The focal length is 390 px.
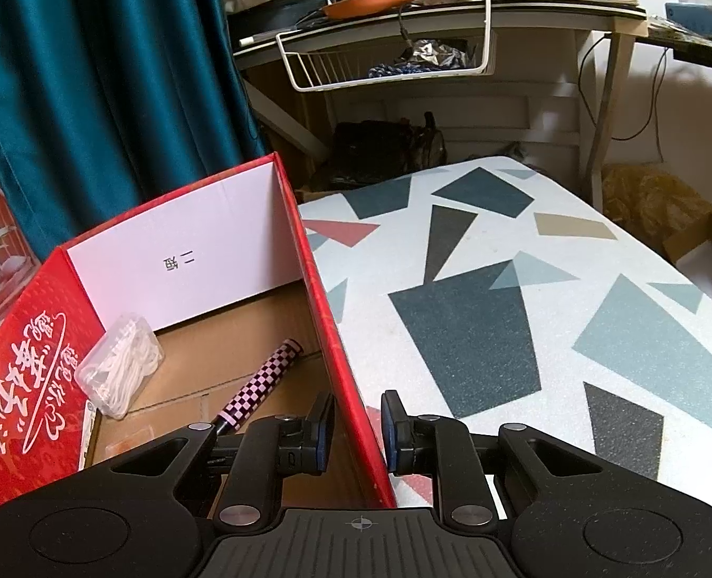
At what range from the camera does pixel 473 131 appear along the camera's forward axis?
1.034m

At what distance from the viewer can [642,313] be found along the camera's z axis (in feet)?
0.829

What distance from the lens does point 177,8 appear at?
45.0 cm

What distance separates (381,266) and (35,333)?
30.8 cm

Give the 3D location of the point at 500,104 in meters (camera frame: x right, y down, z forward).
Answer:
(0.397, -0.516, 0.959)

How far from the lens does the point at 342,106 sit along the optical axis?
3.717 feet

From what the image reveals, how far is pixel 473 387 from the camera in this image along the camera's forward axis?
0.241 meters

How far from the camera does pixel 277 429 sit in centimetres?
8.8

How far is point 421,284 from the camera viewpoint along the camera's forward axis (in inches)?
13.35

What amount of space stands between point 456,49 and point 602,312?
1.627 ft

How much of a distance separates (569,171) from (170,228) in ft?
3.511

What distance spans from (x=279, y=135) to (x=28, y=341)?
825mm

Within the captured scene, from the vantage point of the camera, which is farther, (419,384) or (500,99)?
(500,99)

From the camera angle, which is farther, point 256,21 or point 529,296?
point 256,21

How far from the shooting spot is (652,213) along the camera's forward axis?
746 mm

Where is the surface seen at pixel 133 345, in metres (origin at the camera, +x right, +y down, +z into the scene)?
(-0.185, 0.045, 0.289)

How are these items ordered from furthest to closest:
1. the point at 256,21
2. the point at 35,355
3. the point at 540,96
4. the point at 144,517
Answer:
the point at 540,96 > the point at 256,21 > the point at 35,355 > the point at 144,517

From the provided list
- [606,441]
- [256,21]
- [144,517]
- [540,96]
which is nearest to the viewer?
[144,517]

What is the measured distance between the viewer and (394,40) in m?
0.586

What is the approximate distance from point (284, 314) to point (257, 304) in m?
0.037

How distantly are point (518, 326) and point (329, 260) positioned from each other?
0.667 ft

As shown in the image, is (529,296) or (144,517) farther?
(529,296)

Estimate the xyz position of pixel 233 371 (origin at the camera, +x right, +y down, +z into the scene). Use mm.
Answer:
(-95, 63, 291)
